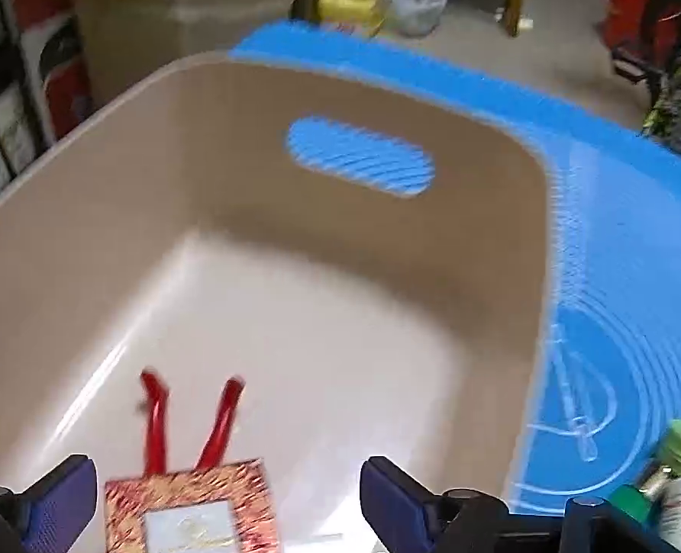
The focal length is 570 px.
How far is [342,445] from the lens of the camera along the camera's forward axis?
26.4cm

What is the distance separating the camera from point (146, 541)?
16.7 cm

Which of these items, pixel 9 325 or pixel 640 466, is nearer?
pixel 9 325

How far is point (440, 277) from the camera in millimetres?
316

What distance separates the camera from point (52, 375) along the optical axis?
0.248 m

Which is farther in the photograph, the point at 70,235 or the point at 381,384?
the point at 381,384

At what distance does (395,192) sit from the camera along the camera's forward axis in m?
0.305

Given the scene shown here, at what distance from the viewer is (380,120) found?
0.929 ft

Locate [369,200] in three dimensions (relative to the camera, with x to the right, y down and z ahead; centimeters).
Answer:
(1.6, -4.1, 31.3)

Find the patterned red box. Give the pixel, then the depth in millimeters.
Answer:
[194,536], 171 millimeters

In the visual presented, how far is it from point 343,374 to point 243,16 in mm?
893

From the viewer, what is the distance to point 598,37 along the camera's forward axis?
1.919m

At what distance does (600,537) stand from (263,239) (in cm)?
28.4

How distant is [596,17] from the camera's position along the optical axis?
2.087 metres

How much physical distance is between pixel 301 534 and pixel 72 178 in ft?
0.615

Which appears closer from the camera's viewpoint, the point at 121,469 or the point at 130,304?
the point at 121,469

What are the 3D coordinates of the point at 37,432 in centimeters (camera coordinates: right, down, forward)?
(-14.4, 7.4, 23.9)

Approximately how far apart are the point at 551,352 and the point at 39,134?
104.7cm
